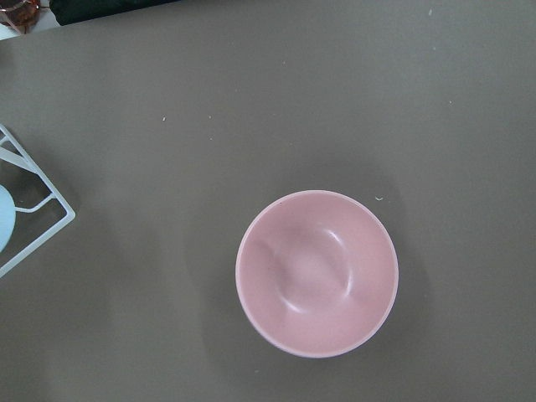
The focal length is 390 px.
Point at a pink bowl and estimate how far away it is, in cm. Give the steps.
Pixel: (316, 265)
Endpoints: (317, 190), (317, 357)
Apparent span = 357 − 190 = 167 px
Actual span ≈ 13.5 cm
Distance from the camera = focal length × actual span / apparent span = 390 × 13.5 / 167 = 31.5 cm
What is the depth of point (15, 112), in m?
0.36
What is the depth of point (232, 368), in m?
0.33
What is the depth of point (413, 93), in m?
0.37
